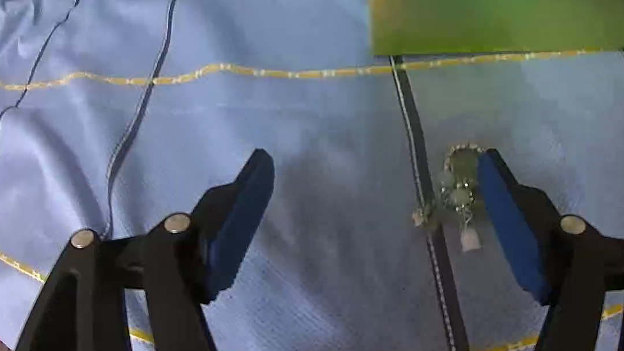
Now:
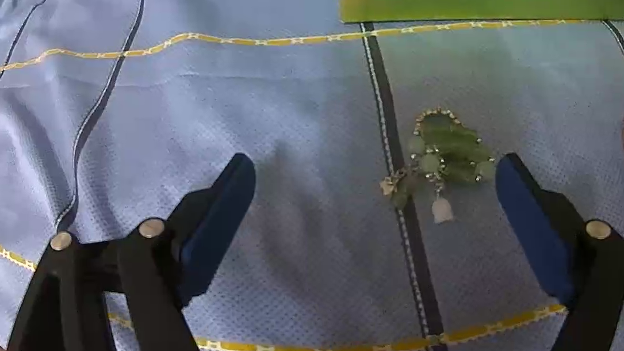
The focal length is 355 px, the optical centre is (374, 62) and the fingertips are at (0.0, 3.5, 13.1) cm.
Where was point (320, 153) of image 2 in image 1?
[354, 185]
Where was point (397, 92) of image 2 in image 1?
[427, 126]
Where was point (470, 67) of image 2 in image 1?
[496, 102]
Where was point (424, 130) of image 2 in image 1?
[454, 164]
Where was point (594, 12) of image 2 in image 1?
[613, 42]
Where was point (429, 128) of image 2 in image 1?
[458, 163]
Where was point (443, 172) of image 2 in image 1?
[472, 205]
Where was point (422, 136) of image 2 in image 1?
[452, 171]
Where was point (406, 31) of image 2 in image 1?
[434, 65]
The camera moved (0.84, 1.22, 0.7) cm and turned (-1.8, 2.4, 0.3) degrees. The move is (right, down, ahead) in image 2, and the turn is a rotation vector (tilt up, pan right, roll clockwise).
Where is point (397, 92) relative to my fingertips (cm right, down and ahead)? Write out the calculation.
Match in image 1: (427, 126)
Lens distortion: small
Corrected for the turn = (427, 126) rotated by (1.8, -2.4, -0.3) degrees = (412, 114)
Parallax in y = 114 - 92 = 22 px
Pixels from centre = 114 - 62 = 52 px
Depth = (focal length · move down - pixels from centre · move ahead) / parallax = (355 · 1.22 - 52 · 0.7) / 22 = (433.1 - 36.4) / 22 = 396.7 / 22 = 18.0 cm
Right of the camera = (x - centre x) · depth / focal length = (397 - 374) · 18.0 / 355 = 1.2 cm
Down from the camera = (y - centre y) · depth / focal length = (92 - 62) · 18.0 / 355 = 1.5 cm
Offset = (right, down, depth) - fingertips = (1.2, 1.5, 18.0) - (0.0, 3.5, 13.1) = (1.2, -2.0, 4.9) cm
Between the fingers? no
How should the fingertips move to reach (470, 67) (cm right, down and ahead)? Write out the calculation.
Match in image 1: (496, 102)
Lens distortion: small
Corrected for the turn = (496, 102) rotated by (1.8, -2.4, -0.3) degrees = (479, 90)
Parallax in y = 90 - 67 = 23 px
Pixels from centre = 90 - 62 = 28 px
Depth = (focal length · move down - pixels from centre · move ahead) / parallax = (355 · 1.22 - 28 · 0.7) / 23 = (433.1 - 19.6) / 23 = 413.5 / 23 = 18.0 cm
Right of the camera = (x - centre x) · depth / focal length = (470 - 374) · 18.0 / 355 = 4.9 cm
Down from the camera = (y - centre y) · depth / focal length = (67 - 62) · 18.0 / 355 = 0.3 cm
Offset = (right, down, depth) - fingertips = (4.9, 0.3, 18.0) - (0.0, 3.5, 13.1) = (4.9, -3.2, 4.9) cm
Between the fingers? no
